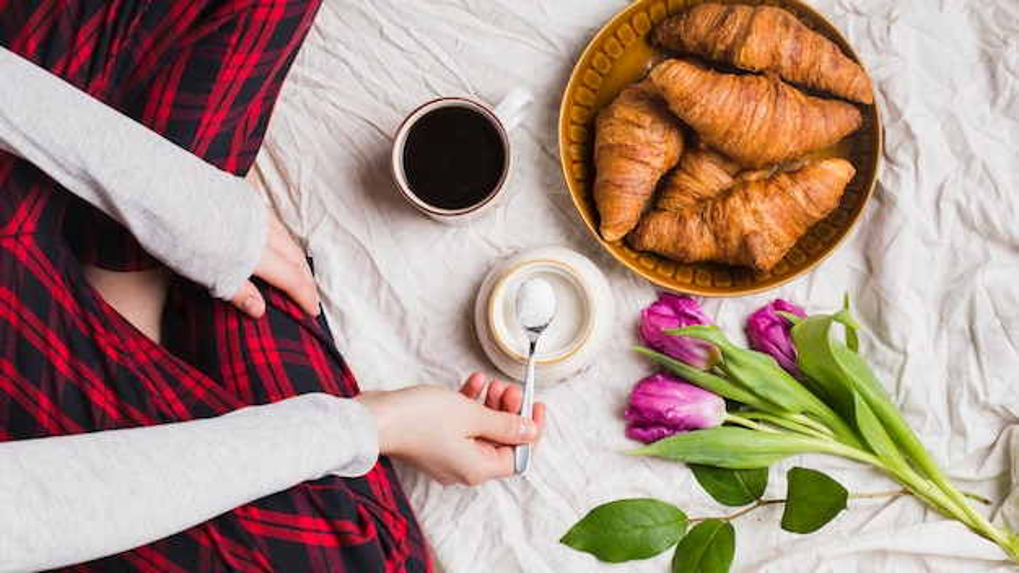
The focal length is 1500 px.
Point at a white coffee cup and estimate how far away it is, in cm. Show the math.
Position in the image: (456, 155)
Edges: (409, 201), (526, 90)
Apparent span = sqrt((526 - 409)^2 + (201 - 90)^2) = 161 px
Real span ≈ 10.5 cm
Depth = focal length * real span / apparent span = 1500 * 10.5 / 161 = 97.8 cm
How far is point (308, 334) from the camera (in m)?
0.969
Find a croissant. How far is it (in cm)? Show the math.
Position in the image: (747, 218)
Edges: (634, 248), (852, 178)
Apparent span = sqrt((852 - 634)^2 + (248 - 178)^2) = 229 px
Real span ≈ 14.5 cm
Depth = focal length * real span / apparent span = 1500 * 14.5 / 229 = 95.0 cm
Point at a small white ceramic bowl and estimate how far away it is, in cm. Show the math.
Position in the image: (567, 323)
Edges: (477, 334), (611, 297)
Apparent span = sqrt((611 - 477)^2 + (334 - 297)^2) = 139 px
Real span ≈ 9.1 cm
Depth = focal length * real span / apparent span = 1500 * 9.1 / 139 = 98.2 cm
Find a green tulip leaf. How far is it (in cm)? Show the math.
Position in the image: (733, 446)
Edges: (627, 453), (830, 445)
Apparent span = sqrt((830 - 627)^2 + (453 - 445)^2) = 203 px
Real span ≈ 13.0 cm
Depth = focal length * real span / apparent span = 1500 * 13.0 / 203 = 96.1 cm
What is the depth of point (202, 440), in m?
0.809
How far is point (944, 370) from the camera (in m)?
0.980
